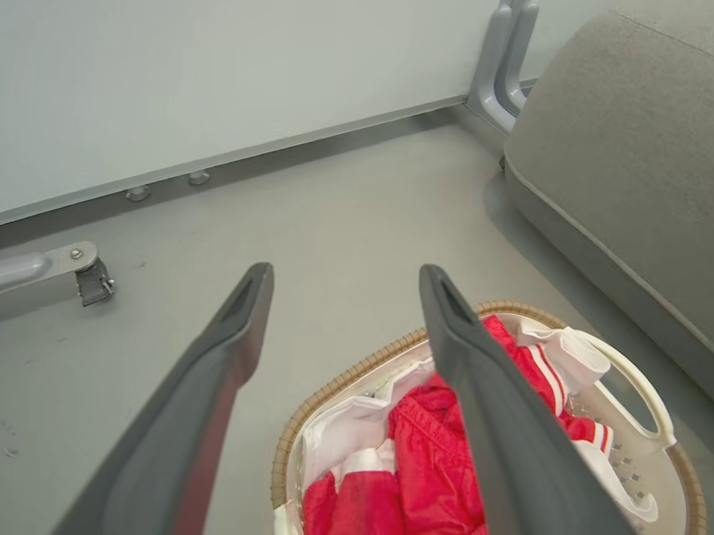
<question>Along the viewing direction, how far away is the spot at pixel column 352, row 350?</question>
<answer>44.6 centimetres</answer>
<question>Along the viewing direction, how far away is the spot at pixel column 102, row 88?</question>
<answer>38.8 centimetres</answer>
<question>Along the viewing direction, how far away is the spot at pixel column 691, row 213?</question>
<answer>34.3 centimetres</answer>
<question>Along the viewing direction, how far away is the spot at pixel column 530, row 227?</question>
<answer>59.1 centimetres</answer>
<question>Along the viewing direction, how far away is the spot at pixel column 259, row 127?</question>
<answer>52.9 centimetres</answer>
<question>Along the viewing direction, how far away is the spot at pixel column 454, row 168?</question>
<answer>66.8 centimetres</answer>
